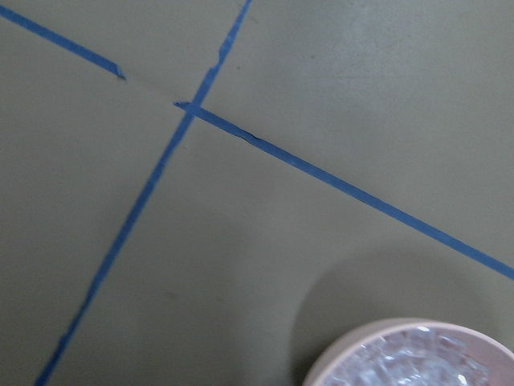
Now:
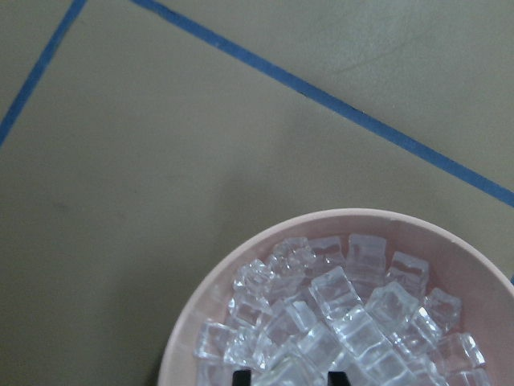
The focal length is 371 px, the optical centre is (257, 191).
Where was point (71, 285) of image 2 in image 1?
[185, 359]
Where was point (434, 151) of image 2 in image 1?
[464, 245]
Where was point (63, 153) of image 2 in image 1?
[173, 253]
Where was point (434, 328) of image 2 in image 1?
out of view
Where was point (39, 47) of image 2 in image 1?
[149, 167]
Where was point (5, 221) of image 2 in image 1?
[128, 310]
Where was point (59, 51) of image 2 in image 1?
[166, 170]
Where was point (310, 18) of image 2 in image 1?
[367, 140]
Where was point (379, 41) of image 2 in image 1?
[421, 158]
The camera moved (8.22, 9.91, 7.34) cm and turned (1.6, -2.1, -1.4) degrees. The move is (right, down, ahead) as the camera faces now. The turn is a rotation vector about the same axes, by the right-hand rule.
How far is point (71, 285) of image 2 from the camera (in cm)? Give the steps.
In image 1: (185, 359)
Lens distortion: small
Corrected for the turn = (185, 359) rotated by (-1.6, 2.1, 1.4) degrees = (194, 369)
Shift in x = 194 − 71 = 123 px
Pixels from centre = 194 − 257 = -63 px
Depth = (focal length × move right − pixels from centre × move ahead) ÷ shift = (371 × 8.22 − (-63) × 7.34) ÷ 123 = (3049.62 − (-462.42)) ÷ 123 = 3512.04 ÷ 123 = 28.6 cm
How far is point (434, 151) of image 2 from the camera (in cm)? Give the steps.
In image 1: (464, 245)
Lens distortion: small
Corrected for the turn = (464, 245) rotated by (-1.6, 2.1, 1.4) degrees = (482, 262)
Shift in y = 262 − 151 = 111 px
Pixels from centre = 262 − 191 = 71 px
Depth = (focal length × move down − pixels from centre × move ahead) ÷ shift = (371 × 9.91 − 71 × 7.34) ÷ 111 = (3676.61 − 521.14) ÷ 111 = 3155.47 ÷ 111 = 28.4 cm
